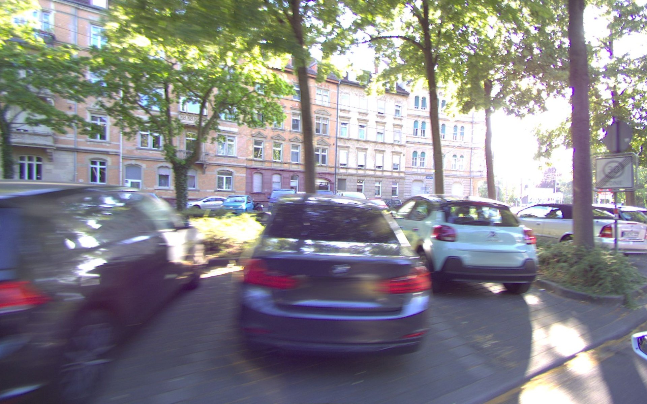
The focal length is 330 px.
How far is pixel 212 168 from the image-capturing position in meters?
34.3

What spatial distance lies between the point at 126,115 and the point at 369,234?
64.5 ft

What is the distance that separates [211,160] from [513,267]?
109ft

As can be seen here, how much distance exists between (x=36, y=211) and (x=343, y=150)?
136ft

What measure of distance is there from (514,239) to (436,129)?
294 inches

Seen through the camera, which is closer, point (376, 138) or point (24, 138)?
point (24, 138)

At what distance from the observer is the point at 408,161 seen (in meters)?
47.3

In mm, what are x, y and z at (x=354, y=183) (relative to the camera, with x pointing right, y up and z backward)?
(3753, 2689, -43694)

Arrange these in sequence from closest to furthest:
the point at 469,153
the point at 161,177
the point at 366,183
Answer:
the point at 161,177 → the point at 366,183 → the point at 469,153

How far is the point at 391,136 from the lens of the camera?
150ft

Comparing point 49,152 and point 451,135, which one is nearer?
point 49,152

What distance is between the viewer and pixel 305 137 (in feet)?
26.7

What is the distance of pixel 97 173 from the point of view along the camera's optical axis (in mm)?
29253

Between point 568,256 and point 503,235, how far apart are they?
7.47ft

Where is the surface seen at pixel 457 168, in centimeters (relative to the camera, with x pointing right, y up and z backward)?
(1991, 518, -5024)

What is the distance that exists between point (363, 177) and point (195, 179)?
69.3 feet

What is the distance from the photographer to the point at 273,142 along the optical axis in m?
40.5

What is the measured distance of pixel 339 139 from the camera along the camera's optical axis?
42.5 metres

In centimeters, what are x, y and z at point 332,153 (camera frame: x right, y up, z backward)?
(87, 616, -4200)

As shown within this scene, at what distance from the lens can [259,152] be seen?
4353 centimetres

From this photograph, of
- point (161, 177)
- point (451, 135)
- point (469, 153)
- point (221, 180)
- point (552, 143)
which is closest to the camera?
point (552, 143)

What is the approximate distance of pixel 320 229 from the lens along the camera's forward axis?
123 inches

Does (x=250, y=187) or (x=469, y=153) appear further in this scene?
(x=469, y=153)
